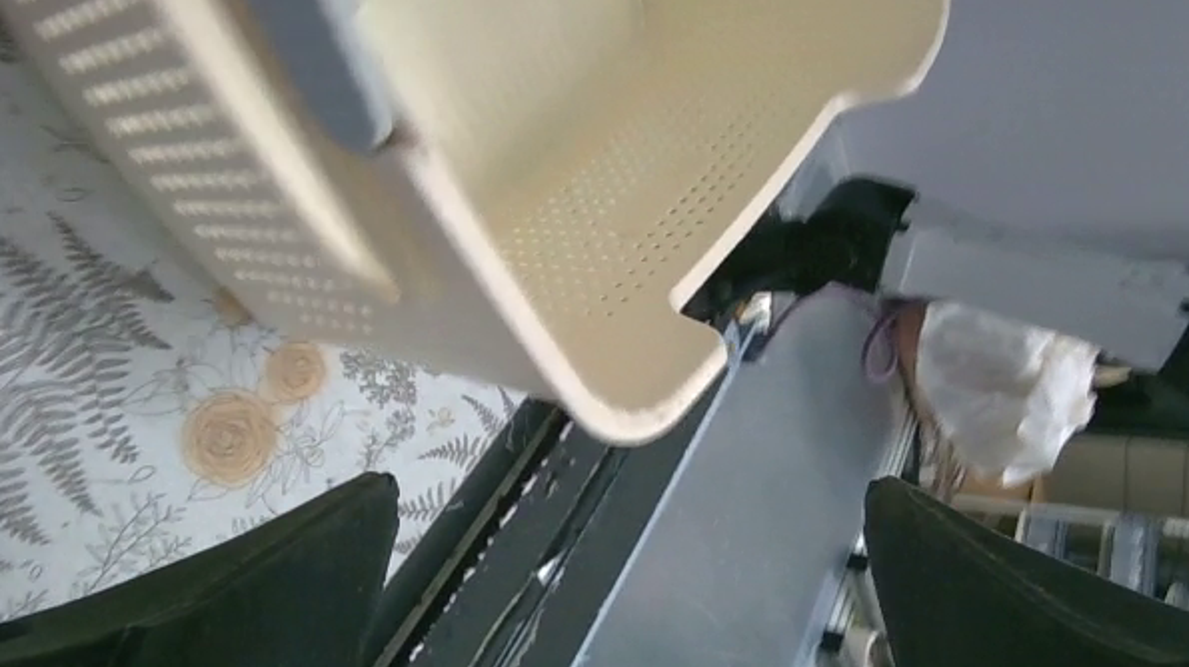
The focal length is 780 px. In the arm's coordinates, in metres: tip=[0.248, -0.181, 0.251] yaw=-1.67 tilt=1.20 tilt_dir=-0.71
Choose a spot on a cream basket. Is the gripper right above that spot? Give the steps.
Cream basket: at (596, 76)
Spot straight below the gripper: (92, 432)
Gap right in the picture ≈ 0.256 m
Gap up in the picture ≈ 0.204 m
Picture right, in the arm's axes = (cos(yaw), sin(yaw)) = (cos(-1.67), sin(-1.67)) = (-0.099, -0.995)
Picture up, in the arm's axes = (-sin(yaw), cos(yaw)) = (0.995, -0.099)
Move = gap right × picture right + gap up × picture up = 0.256 × (-0.099, -0.995) + 0.204 × (0.995, -0.099) = (0.178, -0.275) m
New position = tip + move = (0.248, -0.181) + (0.178, -0.275) = (0.426, -0.456) m
Distance to move = √(0.178² + (-0.275)²) = 0.328 m
Lined up (within 0.02 m)? 0.328 ≥ 0.02, so no
